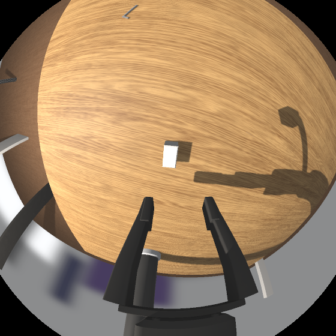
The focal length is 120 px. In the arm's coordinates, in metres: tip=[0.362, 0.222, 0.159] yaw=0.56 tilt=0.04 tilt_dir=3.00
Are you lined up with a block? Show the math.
Block: pixel (170, 154)
Going straight down, the gripper lands at: (178, 174)
Gap right in the image ≈ -0.012 m
Gap up in the image ≈ 0.044 m
Image right, in the arm's axes = (cos(yaw), sin(yaw)) = (cos(0.56), sin(0.56)) = (0.847, 0.531)
Image up, in the arm's axes = (-sin(yaw), cos(yaw)) = (-0.531, 0.847)
Move = gap right · image right + gap up · image up = -0.012 · (0.847, 0.531) + 0.044 · (-0.531, 0.847) = (-0.034, 0.031) m
Goal = tip + move = (0.362, 0.222) + (-0.034, 0.031) = (0.328, 0.253) m
Distance to move = √((-0.034)² + 0.031²) = 0.046 m
Lined up (within 0.02 m)? 0.046 ≥ 0.02, so no
